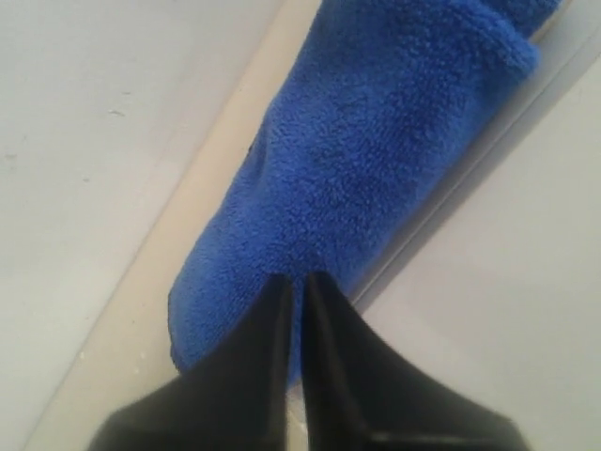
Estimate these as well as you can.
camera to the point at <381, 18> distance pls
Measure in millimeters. 116
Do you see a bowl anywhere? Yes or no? no
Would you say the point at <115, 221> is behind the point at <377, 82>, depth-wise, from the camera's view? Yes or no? yes
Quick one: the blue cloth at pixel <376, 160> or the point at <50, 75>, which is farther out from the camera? point at <50, 75>
